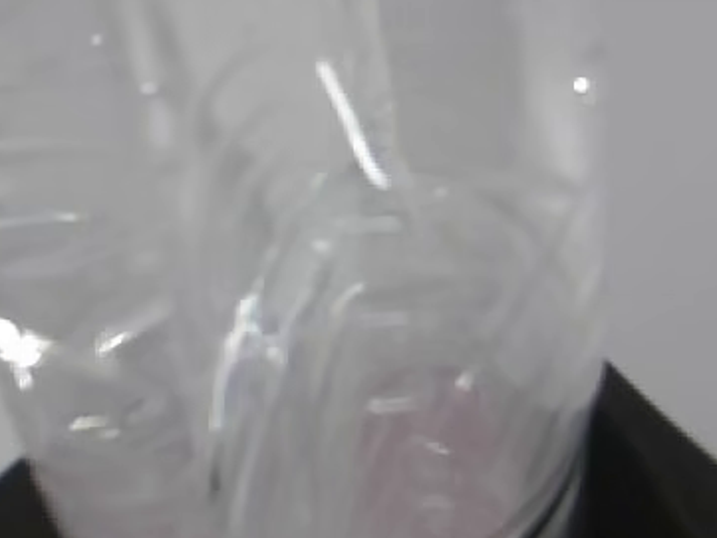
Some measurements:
- What distance is the spot at pixel (716, 32) from the camera at? Use a full sentence.
- In this image, the depth of the spot at pixel (716, 32) is roughly 13.1 inches.
- Please estimate how far the spot at pixel (662, 227) lies from the spot at pixel (648, 237). Use a full sentence.
- Taking depth into account, the spot at pixel (662, 227) and the spot at pixel (648, 237) are 0.2 inches apart.
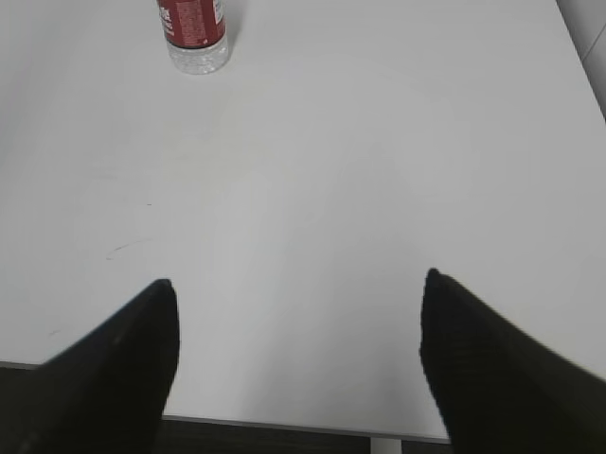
- What distance is the spot at pixel (465, 434) from the camera at? Use a full sentence.
- In this image, the depth of the spot at pixel (465, 434) is roughly 3.8 inches.
- Please estimate how far the spot at pixel (146, 211) lies from the spot at pixel (115, 202). Use a full sentence.
- Taking depth into account, the spot at pixel (146, 211) and the spot at pixel (115, 202) are 1.1 inches apart.
